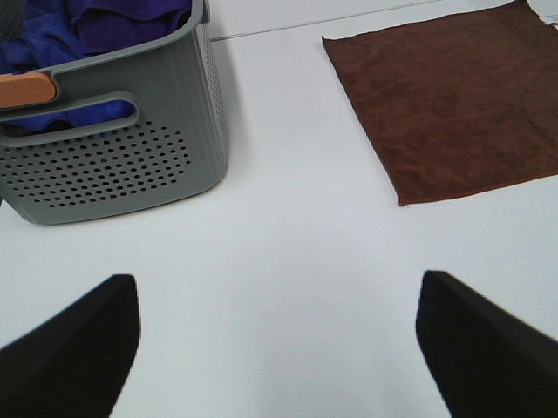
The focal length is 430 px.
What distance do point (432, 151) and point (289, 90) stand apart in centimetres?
21.1

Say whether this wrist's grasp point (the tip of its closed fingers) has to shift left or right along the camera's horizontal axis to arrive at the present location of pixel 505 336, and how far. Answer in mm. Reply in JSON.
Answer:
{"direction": "right", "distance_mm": 44}

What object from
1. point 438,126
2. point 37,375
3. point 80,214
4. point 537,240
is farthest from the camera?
point 438,126

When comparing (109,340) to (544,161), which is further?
(544,161)

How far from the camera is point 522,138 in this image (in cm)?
49.6

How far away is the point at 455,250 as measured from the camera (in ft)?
1.34

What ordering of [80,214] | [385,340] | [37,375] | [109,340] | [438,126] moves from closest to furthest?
[37,375]
[109,340]
[385,340]
[80,214]
[438,126]

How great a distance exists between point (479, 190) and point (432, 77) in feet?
0.66

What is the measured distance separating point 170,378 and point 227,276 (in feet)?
0.33

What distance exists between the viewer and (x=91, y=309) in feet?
0.31

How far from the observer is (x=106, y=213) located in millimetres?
464

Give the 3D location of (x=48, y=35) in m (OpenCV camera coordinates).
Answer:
(-0.249, -0.168, 0.473)

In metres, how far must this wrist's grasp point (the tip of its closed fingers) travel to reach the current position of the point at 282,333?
0.27

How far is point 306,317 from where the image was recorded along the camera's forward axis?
37.9 centimetres

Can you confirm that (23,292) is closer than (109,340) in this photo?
No

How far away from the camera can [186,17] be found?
0.51 m

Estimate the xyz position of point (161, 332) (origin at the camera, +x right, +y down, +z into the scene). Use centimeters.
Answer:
(-10.2, 12.6, 38.2)

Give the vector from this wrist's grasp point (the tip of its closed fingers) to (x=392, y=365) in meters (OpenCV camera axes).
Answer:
(0.092, 0.109, 0.226)

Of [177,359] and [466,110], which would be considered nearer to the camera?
[177,359]

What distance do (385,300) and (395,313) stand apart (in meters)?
0.01

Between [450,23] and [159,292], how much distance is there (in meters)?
0.58

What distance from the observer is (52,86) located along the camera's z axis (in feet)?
1.05

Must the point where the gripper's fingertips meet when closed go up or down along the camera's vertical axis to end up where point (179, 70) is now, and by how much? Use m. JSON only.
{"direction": "up", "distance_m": 0.130}

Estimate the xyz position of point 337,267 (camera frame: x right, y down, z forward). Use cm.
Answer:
(5.7, 7.4, 40.9)

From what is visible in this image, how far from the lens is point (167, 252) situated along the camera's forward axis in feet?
1.43

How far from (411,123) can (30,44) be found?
17.15 inches

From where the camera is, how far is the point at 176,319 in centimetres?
38.9
